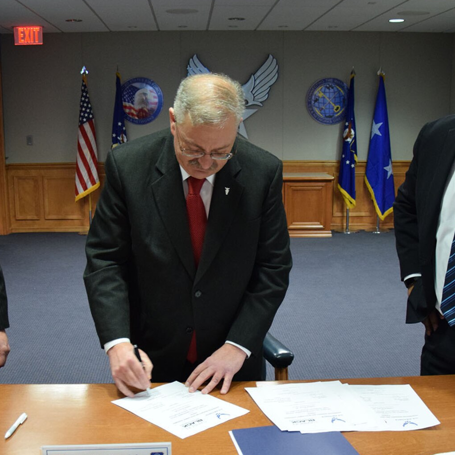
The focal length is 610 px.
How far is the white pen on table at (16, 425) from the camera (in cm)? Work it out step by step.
Edges: (26, 413), (4, 438)
True size ≈ 7.3 cm
Size in the image = √((26 - 4)² + (438 - 413)²) = 33 px
Distance from the camera = focal length × true size / size in the image = 610 × 7.3 / 33 = 134.9 cm
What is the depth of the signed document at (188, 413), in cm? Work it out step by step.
Edges: (112, 401), (248, 412)
True size ≈ 31.8 cm
Size in the image = √((248 - 112)² + (412 - 401)²) = 136 px
Distance from the camera = focal length × true size / size in the image = 610 × 31.8 / 136 = 142.6 cm
